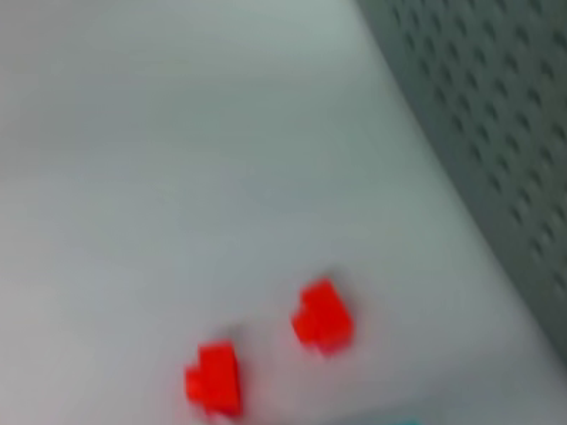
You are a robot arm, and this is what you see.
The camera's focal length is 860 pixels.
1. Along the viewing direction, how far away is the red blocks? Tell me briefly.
Approximately 243 mm.
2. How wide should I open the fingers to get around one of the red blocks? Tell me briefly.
Roughly 17 mm.
